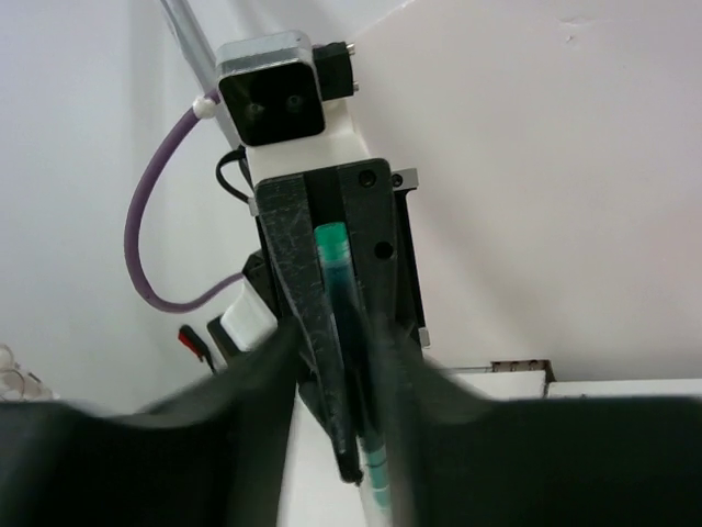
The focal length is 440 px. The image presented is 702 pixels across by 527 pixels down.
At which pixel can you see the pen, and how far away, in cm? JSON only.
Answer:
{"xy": [335, 275], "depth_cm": 14.1}

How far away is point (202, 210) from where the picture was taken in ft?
2.988

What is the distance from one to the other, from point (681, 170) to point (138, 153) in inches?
37.11

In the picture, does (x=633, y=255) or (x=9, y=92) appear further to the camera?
(x=9, y=92)

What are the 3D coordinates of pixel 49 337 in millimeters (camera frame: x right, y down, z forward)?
(-1102, 258, 1557)

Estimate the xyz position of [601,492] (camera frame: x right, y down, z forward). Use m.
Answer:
(0.017, 0.015, 0.029)

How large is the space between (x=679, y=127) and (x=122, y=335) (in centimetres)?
141.6

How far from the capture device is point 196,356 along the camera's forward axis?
1.190 m

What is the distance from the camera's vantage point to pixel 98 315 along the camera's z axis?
1.329 metres

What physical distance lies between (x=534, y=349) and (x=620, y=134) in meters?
0.326

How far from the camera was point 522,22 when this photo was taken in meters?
0.481

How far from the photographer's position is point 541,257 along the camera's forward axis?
587mm

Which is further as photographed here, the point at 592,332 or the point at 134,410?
the point at 134,410

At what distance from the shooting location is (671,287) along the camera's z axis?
20.51 inches

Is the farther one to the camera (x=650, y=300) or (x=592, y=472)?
(x=650, y=300)

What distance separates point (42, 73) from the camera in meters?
0.933

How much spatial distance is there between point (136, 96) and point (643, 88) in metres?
0.847

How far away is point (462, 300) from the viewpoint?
0.682 meters
